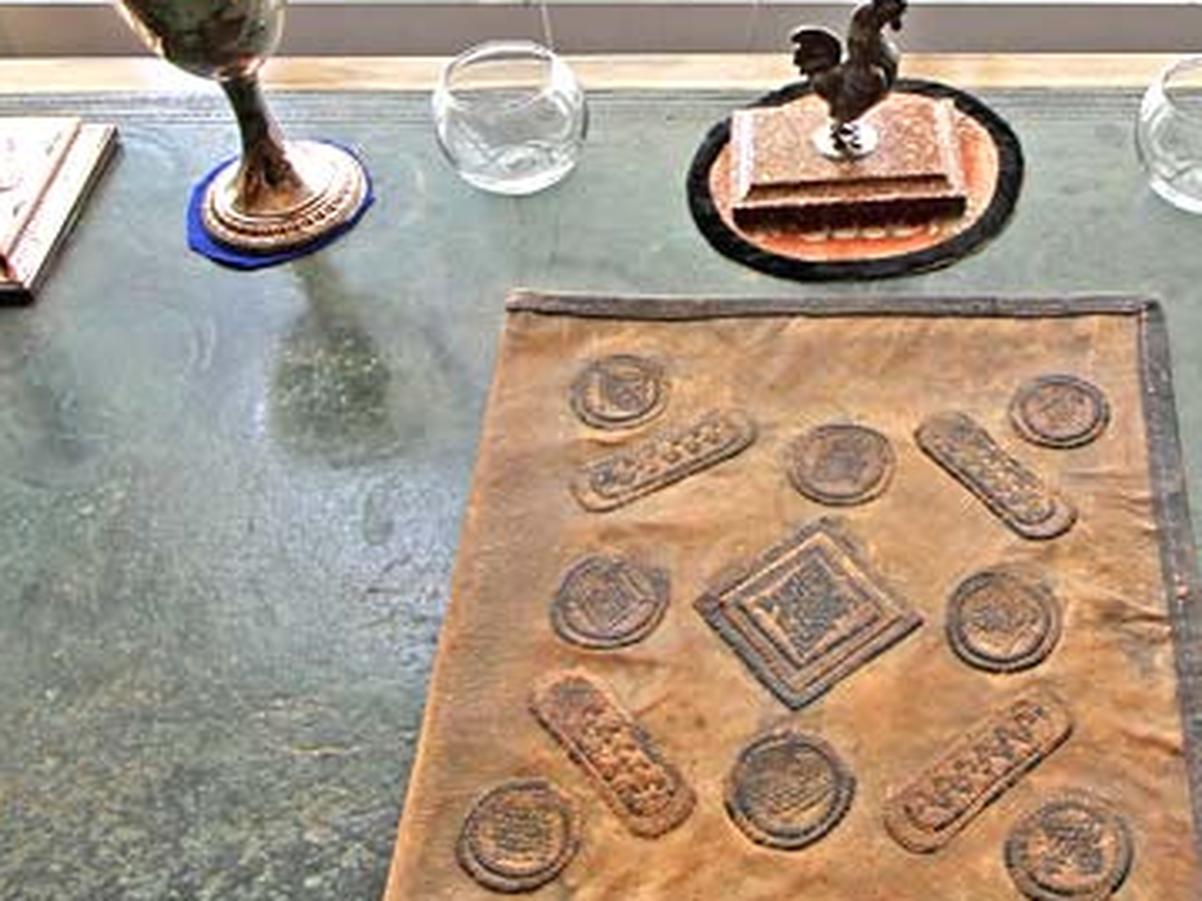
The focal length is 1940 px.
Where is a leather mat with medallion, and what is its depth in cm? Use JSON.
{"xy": [821, 681], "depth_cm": 72.4}
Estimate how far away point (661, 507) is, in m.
0.78
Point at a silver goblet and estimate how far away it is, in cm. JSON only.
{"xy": [226, 41], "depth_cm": 85.2}
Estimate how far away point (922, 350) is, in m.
0.84
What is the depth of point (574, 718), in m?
0.71
